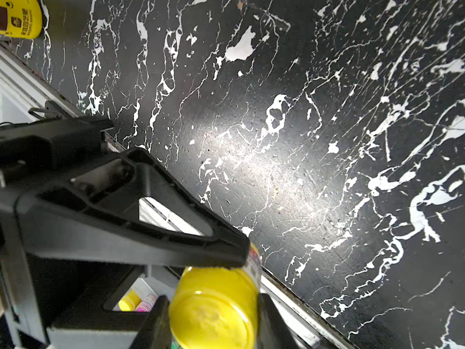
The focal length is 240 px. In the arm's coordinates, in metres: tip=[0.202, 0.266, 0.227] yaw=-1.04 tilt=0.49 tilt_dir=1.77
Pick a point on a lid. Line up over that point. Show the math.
Lid: at (211, 329)
Going straight down, the gripper lands at: (218, 307)
Gap right in the image ≈ 0.003 m
Gap up in the image ≈ 0.003 m
Image right, in the arm's axes = (cos(yaw), sin(yaw)) = (cos(-1.04), sin(-1.04)) = (0.506, -0.862)
Image up, in the arm's axes = (-sin(yaw), cos(yaw)) = (0.862, 0.506)
Move = gap right × image right + gap up × image up = 0.003 × (0.506, -0.862) + 0.003 × (0.862, 0.506) = (0.004, -0.001) m
Goal = tip + move = (0.202, 0.266) + (0.004, -0.001) = (0.206, 0.265) m
Distance to move = √(0.004² + (-0.001)²) = 0.004 m
Lined up already (within 0.02 m)? 0.004 < 0.02, so yes
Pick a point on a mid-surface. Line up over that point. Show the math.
Mid-surface: at (344, 93)
Going straight down, the gripper lands at: (218, 307)
Gap right in the image ≈ 0.032 m
Gap up in the image ≈ 0.072 m
Image right, in the arm's axes = (cos(yaw), sin(yaw)) = (cos(-1.04), sin(-1.04)) = (0.506, -0.862)
Image up, in the arm's axes = (-sin(yaw), cos(yaw)) = (0.862, 0.506)
Move = gap right × image right + gap up × image up = 0.032 × (0.506, -0.862) + 0.072 × (0.862, 0.506) = (0.078, 0.009) m
Goal = tip + move = (0.202, 0.266) + (0.078, 0.009) = (0.280, 0.275) m
Distance to move = √(0.078² + 0.009²) = 0.079 m
Lined up already (within 0.02 m)? 0.079 ≥ 0.02, so no
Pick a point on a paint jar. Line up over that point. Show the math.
Paint jar: at (213, 307)
Going straight down, the gripper lands at: (218, 307)
Gap right in the image ≈ 0.003 m
Gap up in the image ≈ 0.012 m
Image right, in the arm's axes = (cos(yaw), sin(yaw)) = (cos(-1.04), sin(-1.04)) = (0.506, -0.862)
Image up, in the arm's axes = (-sin(yaw), cos(yaw)) = (0.862, 0.506)
Move = gap right × image right + gap up × image up = 0.003 × (0.506, -0.862) + 0.012 × (0.862, 0.506) = (0.012, 0.003) m
Goal = tip + move = (0.202, 0.266) + (0.012, 0.003) = (0.214, 0.269) m
Distance to move = √(0.012² + 0.003²) = 0.012 m
Lined up already (within 0.02 m)? 0.012 < 0.02, so yes
